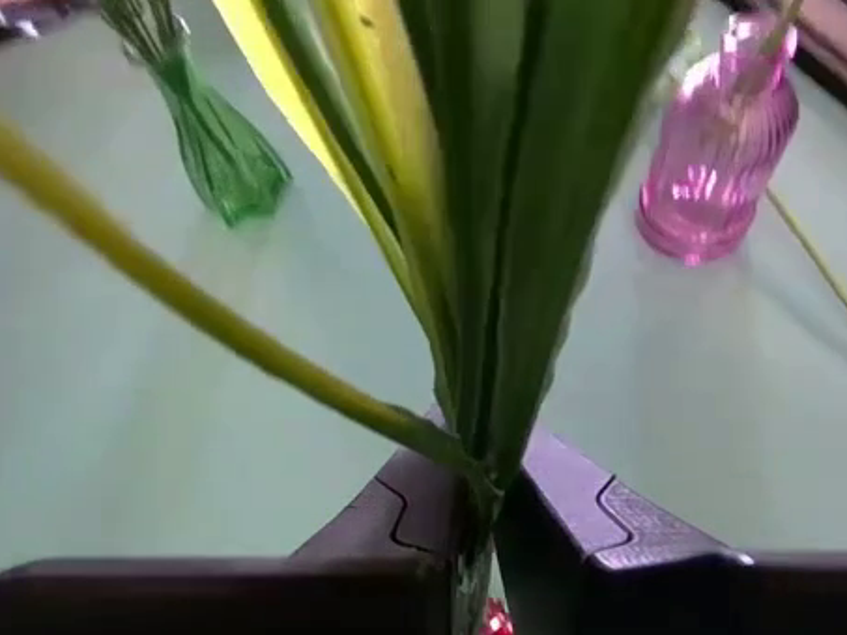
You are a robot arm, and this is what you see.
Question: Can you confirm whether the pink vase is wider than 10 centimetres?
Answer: no

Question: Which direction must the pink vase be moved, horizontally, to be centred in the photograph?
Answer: left

